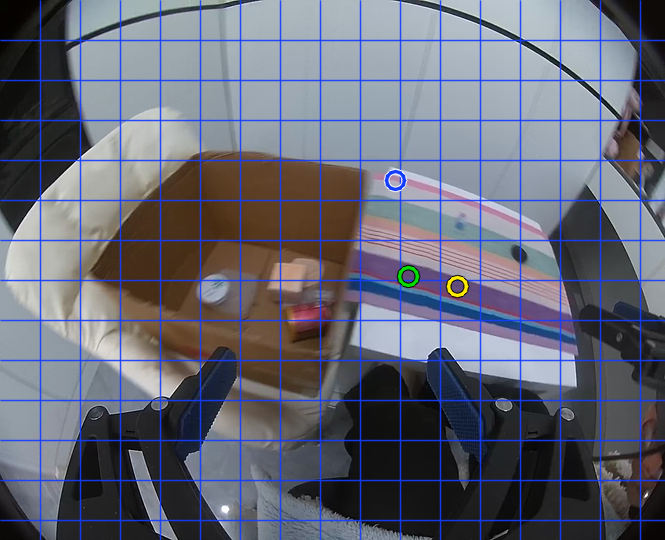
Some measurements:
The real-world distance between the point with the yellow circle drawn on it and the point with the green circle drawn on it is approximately 105mm.
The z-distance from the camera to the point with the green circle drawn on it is 455mm.
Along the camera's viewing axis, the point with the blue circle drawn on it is 630mm out.
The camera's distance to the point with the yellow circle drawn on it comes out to 452mm.
